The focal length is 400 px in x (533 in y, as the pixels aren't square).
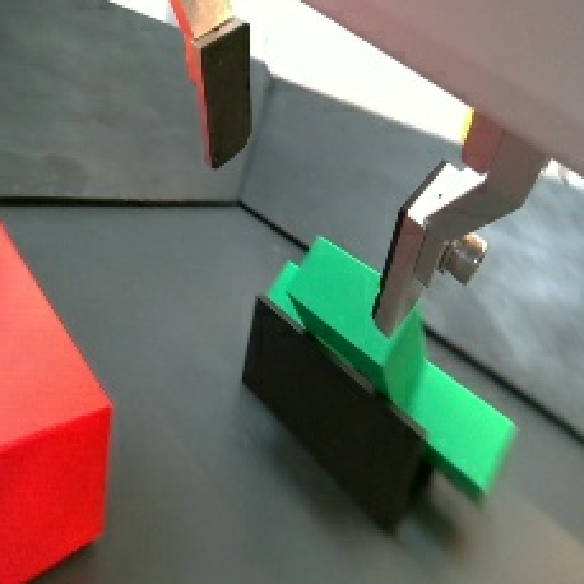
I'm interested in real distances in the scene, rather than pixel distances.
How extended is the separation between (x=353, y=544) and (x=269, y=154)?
1.644ft

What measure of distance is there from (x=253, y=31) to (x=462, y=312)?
2.035 ft

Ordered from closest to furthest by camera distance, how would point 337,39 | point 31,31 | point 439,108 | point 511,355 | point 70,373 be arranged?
point 70,373 → point 511,355 → point 31,31 → point 439,108 → point 337,39

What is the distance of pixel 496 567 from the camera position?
0.214 meters

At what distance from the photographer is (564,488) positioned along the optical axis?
290mm

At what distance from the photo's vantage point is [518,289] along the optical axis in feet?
1.361

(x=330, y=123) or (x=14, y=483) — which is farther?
(x=330, y=123)

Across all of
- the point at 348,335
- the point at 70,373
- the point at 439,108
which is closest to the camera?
the point at 70,373

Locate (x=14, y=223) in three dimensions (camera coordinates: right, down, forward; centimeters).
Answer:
(-25.3, -4.7, 35.1)

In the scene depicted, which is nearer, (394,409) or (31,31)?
(394,409)

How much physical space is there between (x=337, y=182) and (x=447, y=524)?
39.0 cm

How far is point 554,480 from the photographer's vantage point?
292mm

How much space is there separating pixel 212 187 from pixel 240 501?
418 millimetres

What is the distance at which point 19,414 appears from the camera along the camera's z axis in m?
0.123

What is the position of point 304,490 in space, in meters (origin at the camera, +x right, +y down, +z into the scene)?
(0.007, 0.081, 0.215)

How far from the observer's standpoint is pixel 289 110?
652 mm

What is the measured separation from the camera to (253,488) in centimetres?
20.6

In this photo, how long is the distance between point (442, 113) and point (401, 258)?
566 mm

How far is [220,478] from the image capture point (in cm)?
20.4

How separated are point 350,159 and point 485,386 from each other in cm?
29.5

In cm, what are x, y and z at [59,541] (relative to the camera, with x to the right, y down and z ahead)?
(-8.5, 6.9, 14.1)

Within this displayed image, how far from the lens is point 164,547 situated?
0.167 metres

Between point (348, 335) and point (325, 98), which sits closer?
point (348, 335)
